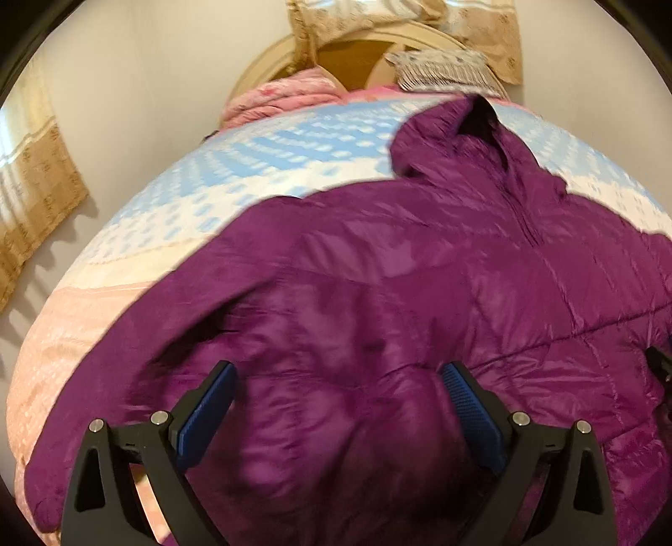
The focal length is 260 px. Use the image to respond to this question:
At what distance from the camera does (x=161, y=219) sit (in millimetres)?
344

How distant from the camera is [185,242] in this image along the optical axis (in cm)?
26.0

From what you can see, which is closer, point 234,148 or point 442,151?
point 442,151

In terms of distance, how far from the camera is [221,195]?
33.7 cm

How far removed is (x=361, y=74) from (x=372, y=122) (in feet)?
3.57

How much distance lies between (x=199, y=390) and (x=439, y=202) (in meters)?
0.19

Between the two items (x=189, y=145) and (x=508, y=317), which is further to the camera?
(x=189, y=145)

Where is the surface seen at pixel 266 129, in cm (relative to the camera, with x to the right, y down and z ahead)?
(-21.9, -49.2, 67.3)

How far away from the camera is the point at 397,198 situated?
0.617ft

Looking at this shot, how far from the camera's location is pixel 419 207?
0.18 metres

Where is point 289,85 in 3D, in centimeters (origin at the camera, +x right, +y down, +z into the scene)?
(-22.5, -95.0, 91.5)

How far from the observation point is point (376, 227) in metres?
0.16

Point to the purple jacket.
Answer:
(378,294)

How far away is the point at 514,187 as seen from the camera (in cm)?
19.5

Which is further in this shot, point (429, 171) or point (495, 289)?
point (429, 171)

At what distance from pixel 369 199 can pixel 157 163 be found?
205.8 centimetres

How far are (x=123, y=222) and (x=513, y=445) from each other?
689 millimetres

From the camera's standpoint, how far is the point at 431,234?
0.500ft
